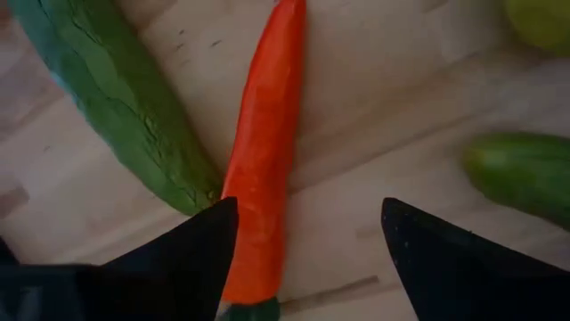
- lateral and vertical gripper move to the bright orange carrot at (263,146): 2 cm left, 2 cm up
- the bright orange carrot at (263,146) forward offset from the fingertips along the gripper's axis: 3 cm
